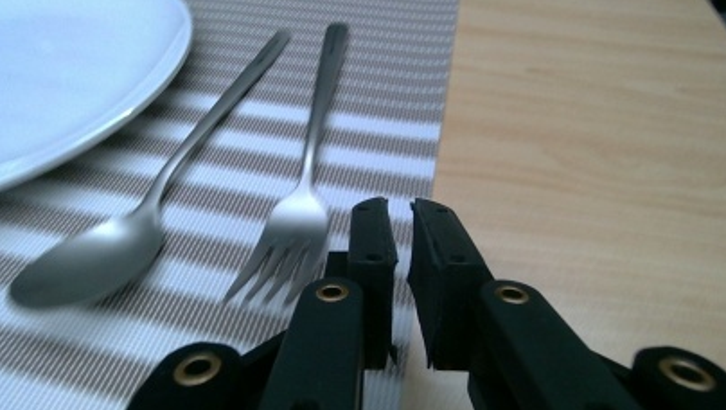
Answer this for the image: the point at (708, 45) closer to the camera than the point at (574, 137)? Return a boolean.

false

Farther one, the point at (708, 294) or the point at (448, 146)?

The point at (448, 146), it's more distant.

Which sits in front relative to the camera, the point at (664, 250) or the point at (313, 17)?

Going with the point at (664, 250).

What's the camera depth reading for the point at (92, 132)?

Estimated at 0.156 meters.

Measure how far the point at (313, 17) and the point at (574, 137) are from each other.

It comes to 0.169 meters.

